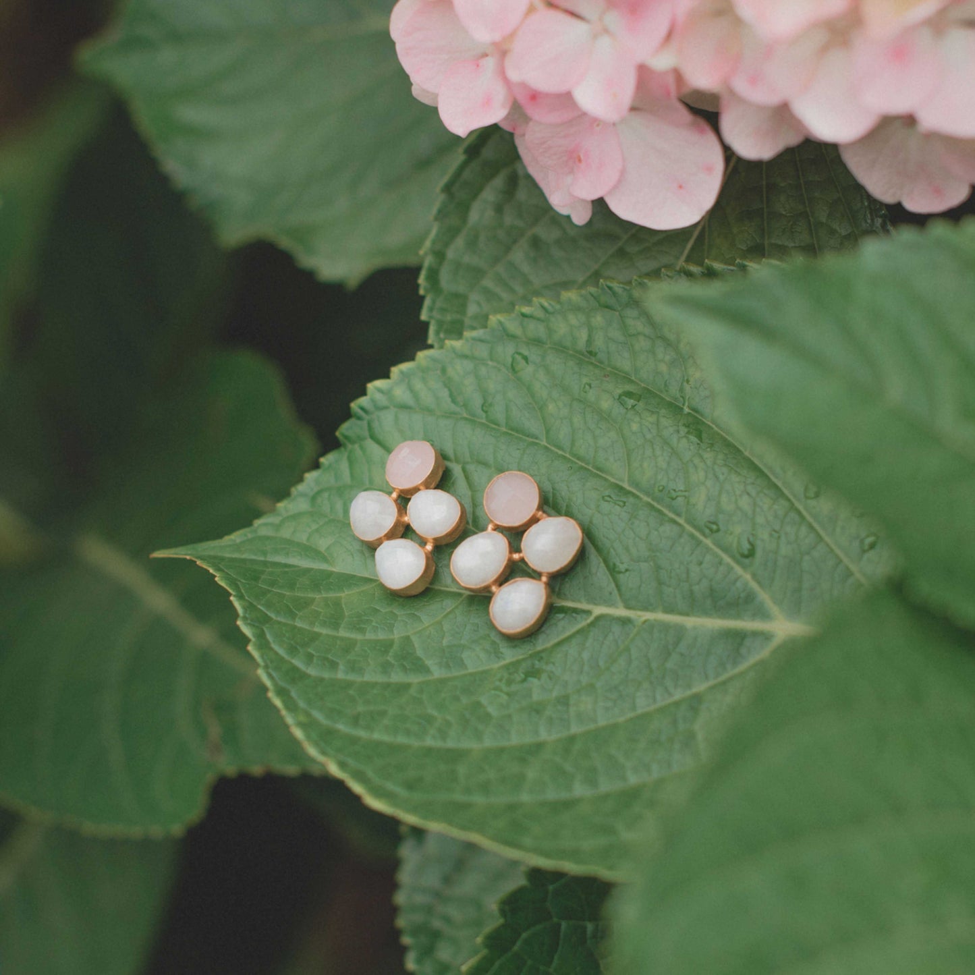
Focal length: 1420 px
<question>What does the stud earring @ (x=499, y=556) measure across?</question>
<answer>~0.018 meters.</answer>
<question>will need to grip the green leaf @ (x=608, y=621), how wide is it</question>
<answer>~0.078 meters.</answer>
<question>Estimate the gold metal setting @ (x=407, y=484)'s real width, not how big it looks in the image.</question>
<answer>~0.018 meters.</answer>
